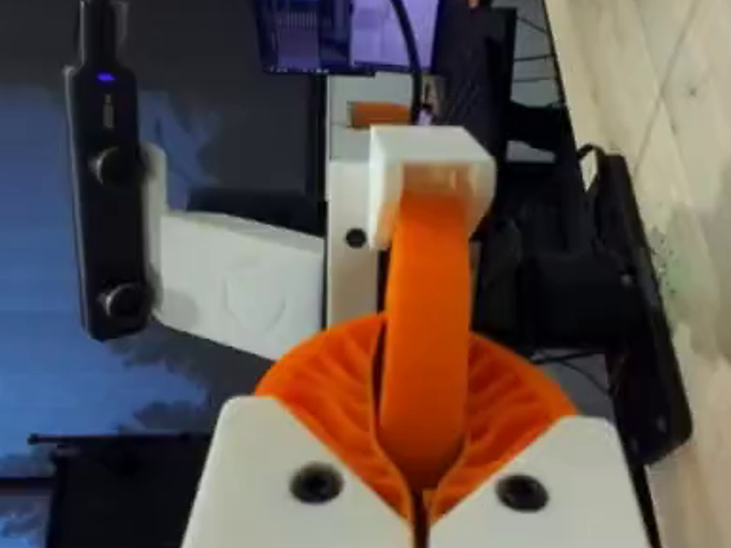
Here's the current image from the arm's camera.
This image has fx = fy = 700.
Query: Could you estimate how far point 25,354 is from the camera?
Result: around 214 cm
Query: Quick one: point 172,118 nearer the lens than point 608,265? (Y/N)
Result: N
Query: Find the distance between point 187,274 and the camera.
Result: around 32 cm
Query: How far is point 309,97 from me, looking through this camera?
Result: around 243 cm
